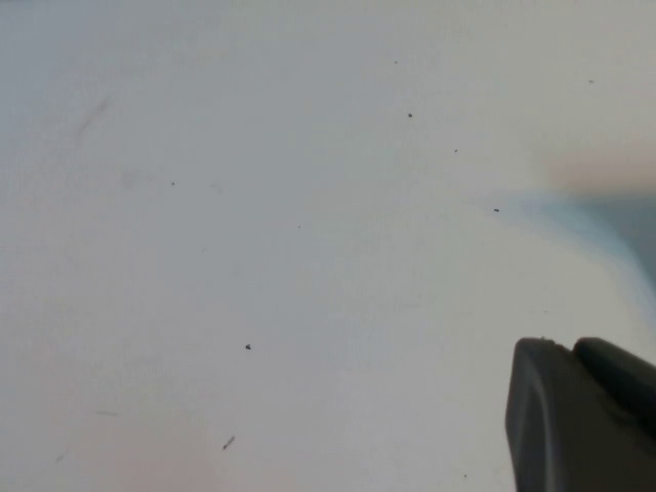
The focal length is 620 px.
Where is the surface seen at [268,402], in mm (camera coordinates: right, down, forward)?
(-24, 63, 264)

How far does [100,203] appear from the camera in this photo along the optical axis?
1.174 ft

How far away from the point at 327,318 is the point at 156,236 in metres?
0.111

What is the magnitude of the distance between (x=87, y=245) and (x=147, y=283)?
47 mm

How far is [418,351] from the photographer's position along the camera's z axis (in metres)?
0.275

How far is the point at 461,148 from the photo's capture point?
1.185 ft

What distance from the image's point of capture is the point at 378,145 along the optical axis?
0.369 m

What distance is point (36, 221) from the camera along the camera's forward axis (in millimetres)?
353

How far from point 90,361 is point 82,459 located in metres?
0.050

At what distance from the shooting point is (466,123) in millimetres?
376

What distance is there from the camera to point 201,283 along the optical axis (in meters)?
0.314

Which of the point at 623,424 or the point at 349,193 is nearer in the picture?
the point at 623,424

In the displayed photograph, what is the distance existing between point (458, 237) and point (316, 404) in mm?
116

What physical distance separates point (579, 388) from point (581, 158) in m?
0.287

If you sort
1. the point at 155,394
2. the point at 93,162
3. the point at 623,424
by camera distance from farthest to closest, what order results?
the point at 93,162 → the point at 155,394 → the point at 623,424

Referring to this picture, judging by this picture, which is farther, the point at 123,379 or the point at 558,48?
the point at 558,48

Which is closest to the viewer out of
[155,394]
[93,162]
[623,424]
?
[623,424]

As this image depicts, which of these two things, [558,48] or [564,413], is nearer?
[564,413]

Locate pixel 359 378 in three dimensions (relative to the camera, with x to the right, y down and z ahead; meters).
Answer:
(0.015, 0.054, 0.268)

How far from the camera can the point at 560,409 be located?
8.5 cm

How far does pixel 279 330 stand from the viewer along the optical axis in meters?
0.290

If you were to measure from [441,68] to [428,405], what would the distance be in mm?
250

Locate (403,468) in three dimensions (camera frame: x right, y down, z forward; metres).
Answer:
(0.030, 0.082, 0.237)
